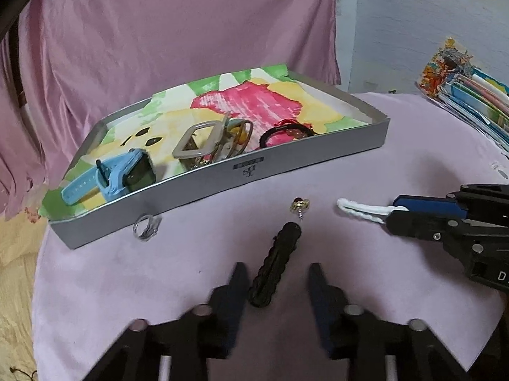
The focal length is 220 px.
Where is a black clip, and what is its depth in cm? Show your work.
Location: (276, 262)
Opposite edges: (264, 259), (285, 269)
Apparent size = sqrt((285 - 264)**2 + (269 - 259)**2) = 23 px
Actual size ~ 1.4 cm
Distance = focal length * actual size / apparent size = 220 * 1.4 / 23 = 13.4 cm
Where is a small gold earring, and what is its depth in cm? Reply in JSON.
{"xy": [299, 204], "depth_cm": 15.5}
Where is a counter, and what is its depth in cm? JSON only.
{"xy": [405, 169], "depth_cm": 19.9}
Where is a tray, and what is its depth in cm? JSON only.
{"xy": [282, 157], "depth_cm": 16.8}
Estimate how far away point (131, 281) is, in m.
0.119
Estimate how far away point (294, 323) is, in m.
0.108
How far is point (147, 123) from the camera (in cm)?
26.4
